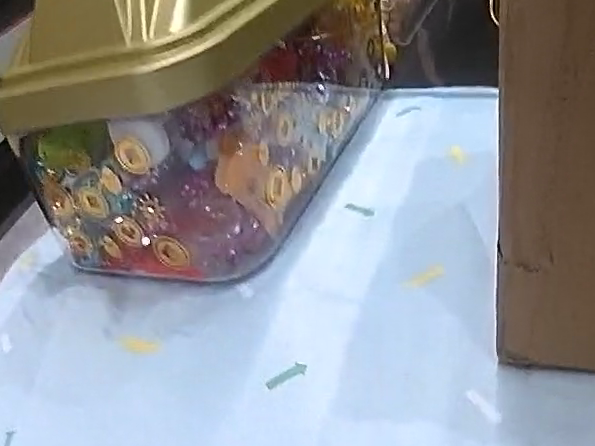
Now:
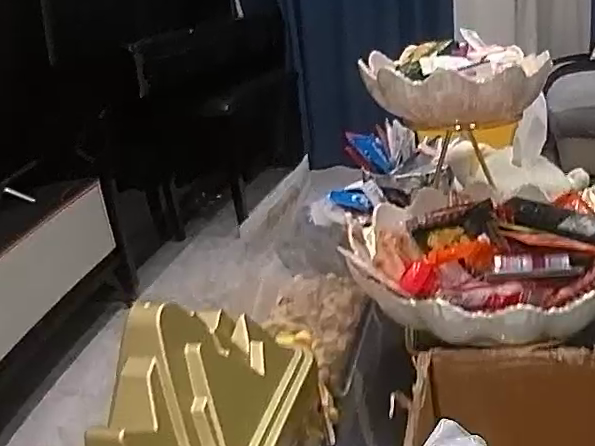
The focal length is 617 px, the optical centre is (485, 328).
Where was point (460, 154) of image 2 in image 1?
out of view
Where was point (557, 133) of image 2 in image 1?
out of view
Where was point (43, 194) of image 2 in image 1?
out of view
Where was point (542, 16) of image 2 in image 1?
out of view
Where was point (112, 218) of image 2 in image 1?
out of view
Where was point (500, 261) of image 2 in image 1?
out of view
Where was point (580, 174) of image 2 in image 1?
out of view
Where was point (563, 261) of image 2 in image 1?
out of view
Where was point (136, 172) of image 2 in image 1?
out of view
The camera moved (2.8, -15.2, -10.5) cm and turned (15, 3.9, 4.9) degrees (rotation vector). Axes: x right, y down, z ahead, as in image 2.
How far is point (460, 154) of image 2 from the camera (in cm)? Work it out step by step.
Match in image 1: out of view, so can't triangulate
Estimated depth ≈ 91.2 cm
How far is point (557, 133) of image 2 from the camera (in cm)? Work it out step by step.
Match in image 1: out of view, so can't triangulate
Estimated depth ≈ 186.9 cm
